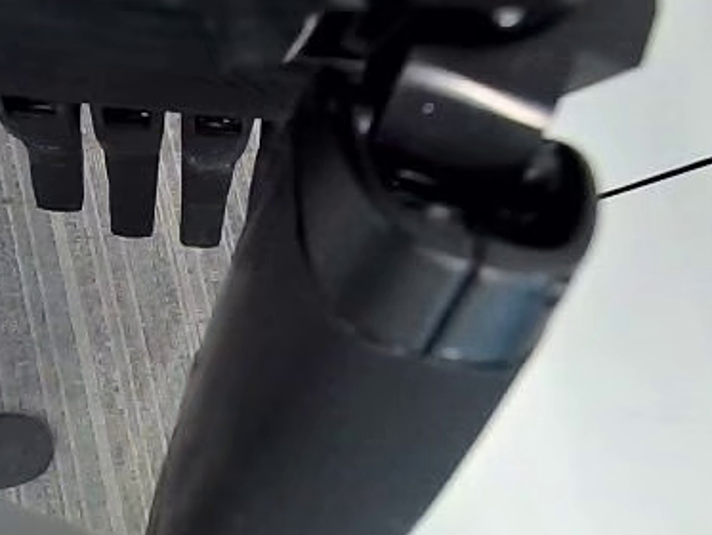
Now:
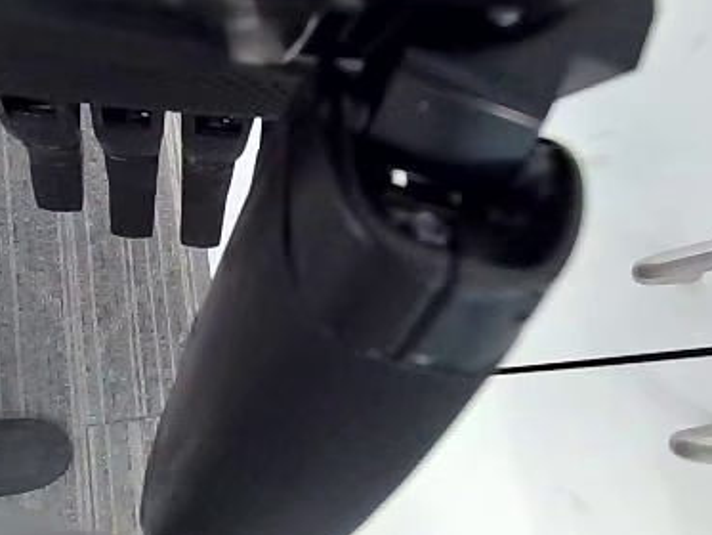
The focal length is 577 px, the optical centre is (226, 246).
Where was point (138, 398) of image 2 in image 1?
hidden
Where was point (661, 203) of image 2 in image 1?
out of view
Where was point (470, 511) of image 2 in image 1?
[603, 331]
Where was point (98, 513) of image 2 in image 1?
hidden
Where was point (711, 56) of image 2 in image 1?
out of view
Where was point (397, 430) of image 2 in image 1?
on the gripper
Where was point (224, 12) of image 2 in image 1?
on the gripper
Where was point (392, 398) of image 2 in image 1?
on the gripper
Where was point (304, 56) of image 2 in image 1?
on the gripper
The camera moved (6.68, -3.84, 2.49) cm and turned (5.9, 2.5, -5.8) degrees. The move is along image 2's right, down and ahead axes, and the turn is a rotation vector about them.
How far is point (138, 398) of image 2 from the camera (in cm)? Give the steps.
Match in image 1: hidden, so can't triangulate
Depth ≈ 60.0 cm
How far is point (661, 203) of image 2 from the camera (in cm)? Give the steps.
Match in image 1: out of view, so can't triangulate
Depth ≈ 21.3 cm
